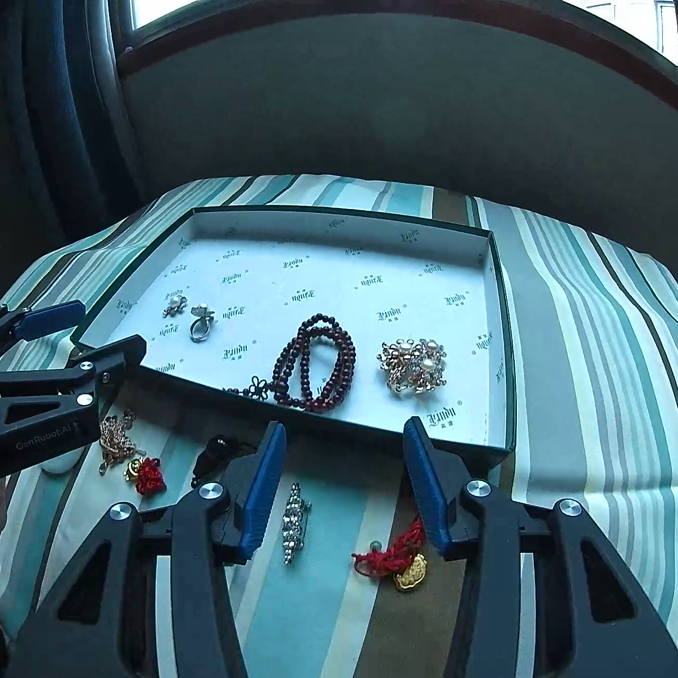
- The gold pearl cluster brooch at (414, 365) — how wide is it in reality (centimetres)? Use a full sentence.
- The width across the gold pearl cluster brooch at (414, 365) works out to 4.0 cm.
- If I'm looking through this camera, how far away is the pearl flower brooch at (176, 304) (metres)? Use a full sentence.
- The distance from the camera to the pearl flower brooch at (176, 304) is 0.252 m.
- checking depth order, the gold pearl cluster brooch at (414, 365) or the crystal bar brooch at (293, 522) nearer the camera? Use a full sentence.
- Of the gold pearl cluster brooch at (414, 365) and the crystal bar brooch at (293, 522), the camera is closer to the crystal bar brooch.
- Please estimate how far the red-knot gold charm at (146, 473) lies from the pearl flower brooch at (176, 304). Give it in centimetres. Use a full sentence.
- The pearl flower brooch at (176, 304) lies at a distance from the red-knot gold charm at (146, 473) of about 15.2 cm.
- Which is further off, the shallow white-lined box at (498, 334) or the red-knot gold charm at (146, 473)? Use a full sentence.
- Of the shallow white-lined box at (498, 334) and the red-knot gold charm at (146, 473), the more distant from the viewpoint is the shallow white-lined box.
